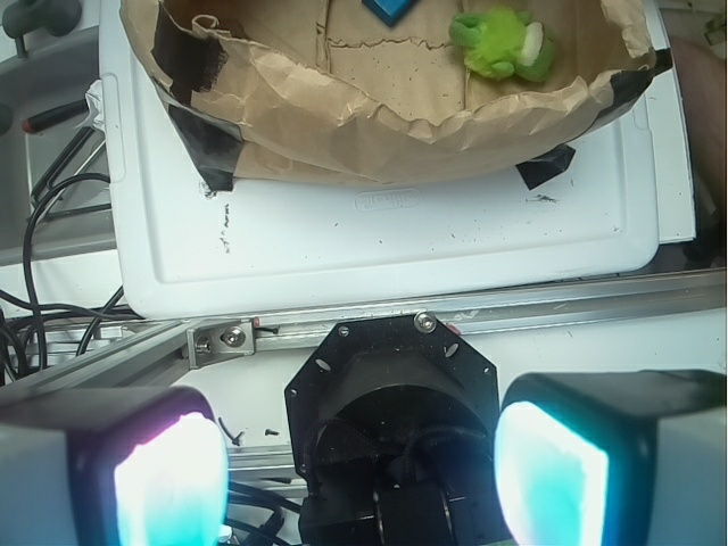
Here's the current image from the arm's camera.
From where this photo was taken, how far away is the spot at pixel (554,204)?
about 263 millimetres
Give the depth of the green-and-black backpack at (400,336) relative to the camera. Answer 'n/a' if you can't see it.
n/a
